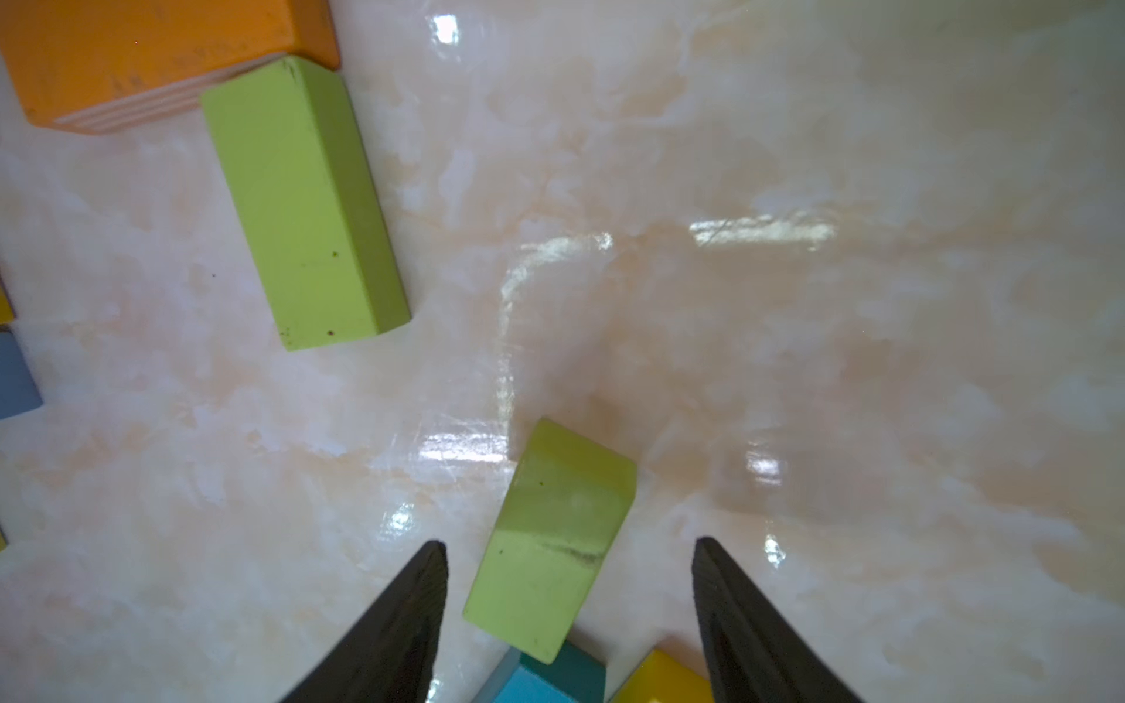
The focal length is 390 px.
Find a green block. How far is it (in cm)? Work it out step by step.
Pixel: (283, 128)
Endpoints: (242, 225), (372, 182)
Apparent span = sqrt((372 - 242)^2 + (225 - 182)^2) = 137 px
Physical span ≈ 3.4 cm
Distance from the camera = focal length * physical span / apparent span = 390 * 3.4 / 137 = 9.7 cm
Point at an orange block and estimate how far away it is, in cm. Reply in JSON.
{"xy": [111, 64], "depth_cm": 9.8}
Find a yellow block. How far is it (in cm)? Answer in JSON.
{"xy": [662, 682], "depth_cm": 11.8}
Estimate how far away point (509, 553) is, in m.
0.104
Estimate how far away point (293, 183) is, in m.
0.095
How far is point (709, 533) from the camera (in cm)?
11.4
